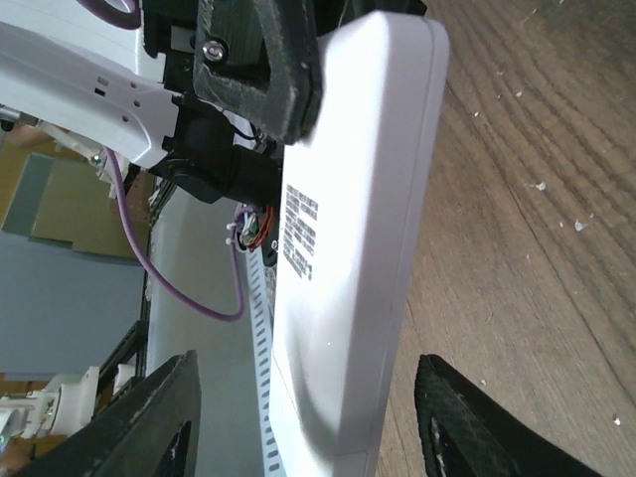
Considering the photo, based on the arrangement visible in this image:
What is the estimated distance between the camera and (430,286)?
271mm

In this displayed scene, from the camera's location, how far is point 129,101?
33.1 centimetres

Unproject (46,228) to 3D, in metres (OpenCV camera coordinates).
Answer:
(-2.245, -0.086, 3.192)

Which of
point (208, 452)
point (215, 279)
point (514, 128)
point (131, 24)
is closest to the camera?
point (131, 24)

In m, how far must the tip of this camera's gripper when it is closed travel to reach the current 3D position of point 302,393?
0.008

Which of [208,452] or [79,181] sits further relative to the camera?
[79,181]

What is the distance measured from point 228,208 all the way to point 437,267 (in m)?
0.401

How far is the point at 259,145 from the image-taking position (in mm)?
509

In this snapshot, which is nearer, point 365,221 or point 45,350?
point 365,221

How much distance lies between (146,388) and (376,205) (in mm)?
56

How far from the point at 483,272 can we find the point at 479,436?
7.86 inches

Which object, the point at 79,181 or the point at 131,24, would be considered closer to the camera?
the point at 131,24

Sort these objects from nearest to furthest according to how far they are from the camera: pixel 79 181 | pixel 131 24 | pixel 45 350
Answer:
pixel 131 24, pixel 45 350, pixel 79 181

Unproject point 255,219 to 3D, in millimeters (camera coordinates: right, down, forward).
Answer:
(-73, -24, 473)

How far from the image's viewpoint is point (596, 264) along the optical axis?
195mm

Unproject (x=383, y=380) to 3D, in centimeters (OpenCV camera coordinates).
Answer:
(1.5, 3.2, 8.7)

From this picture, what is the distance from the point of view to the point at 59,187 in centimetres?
336.9

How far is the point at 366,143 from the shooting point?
6.9 centimetres

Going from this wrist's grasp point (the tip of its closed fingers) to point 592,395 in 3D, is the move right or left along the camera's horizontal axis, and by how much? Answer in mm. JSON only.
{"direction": "right", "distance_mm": 130}

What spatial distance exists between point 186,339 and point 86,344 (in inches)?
112.30

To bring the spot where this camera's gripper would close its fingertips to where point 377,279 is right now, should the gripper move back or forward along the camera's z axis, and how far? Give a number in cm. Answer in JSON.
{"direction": "back", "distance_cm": 1.7}

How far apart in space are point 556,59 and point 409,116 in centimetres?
23.2

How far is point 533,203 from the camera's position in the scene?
0.228 metres

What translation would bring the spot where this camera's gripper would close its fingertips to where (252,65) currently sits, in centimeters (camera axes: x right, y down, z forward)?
(-2.3, -9.3, 3.4)

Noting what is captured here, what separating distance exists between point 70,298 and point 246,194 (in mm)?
3205

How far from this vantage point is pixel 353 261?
0.076 m

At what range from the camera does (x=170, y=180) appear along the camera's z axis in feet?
1.271
